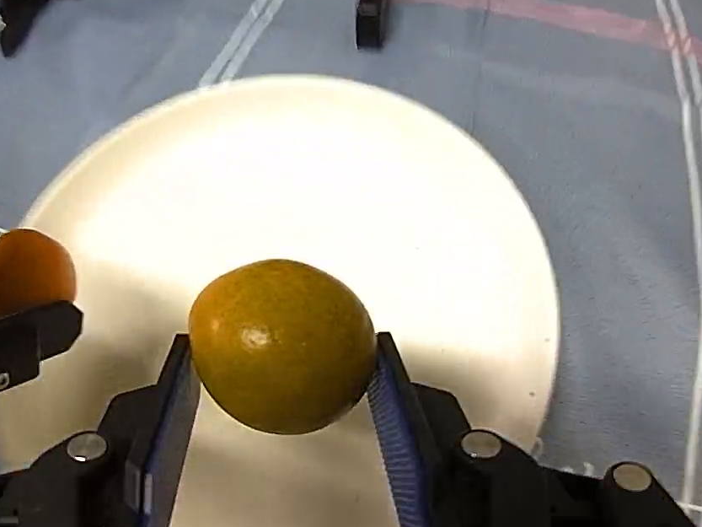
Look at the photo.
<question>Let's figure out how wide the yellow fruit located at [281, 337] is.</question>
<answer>approx. 3.8 cm</answer>
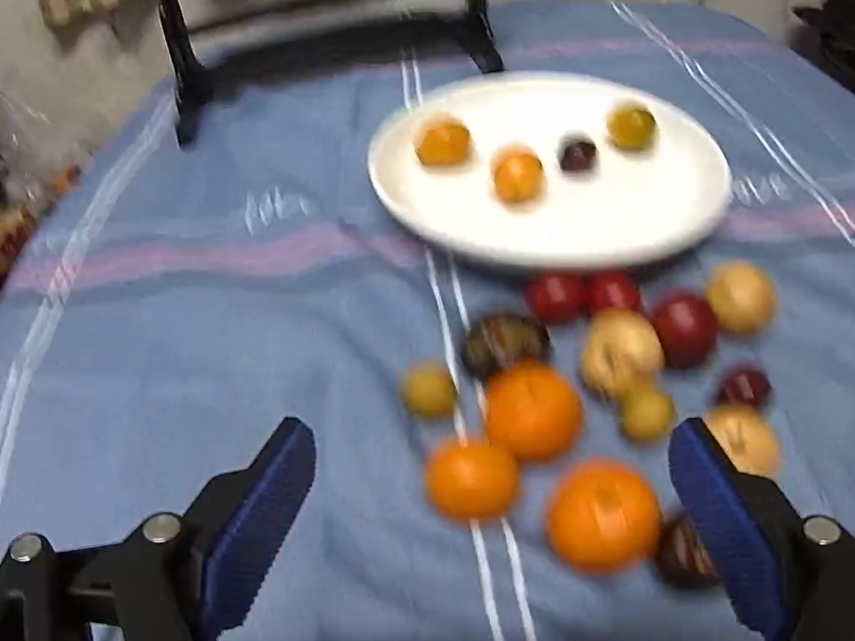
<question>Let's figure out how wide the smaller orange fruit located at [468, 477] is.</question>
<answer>approx. 3.8 cm</answer>
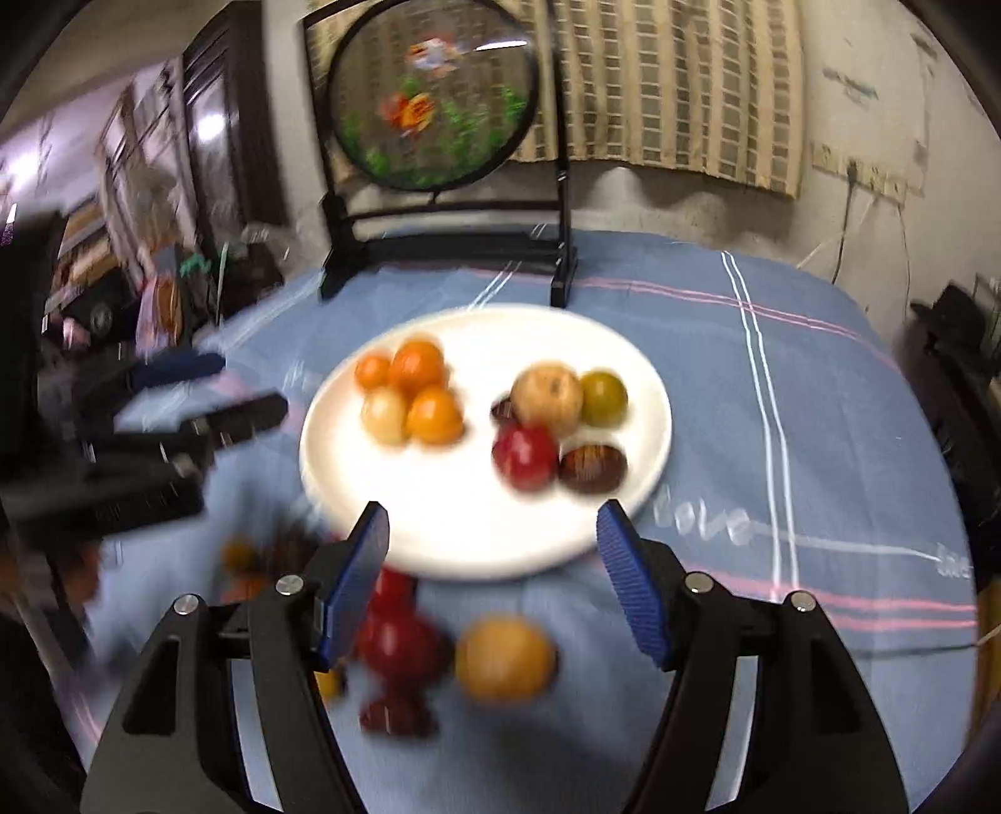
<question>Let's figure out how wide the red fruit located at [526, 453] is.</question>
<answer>approx. 3.8 cm</answer>
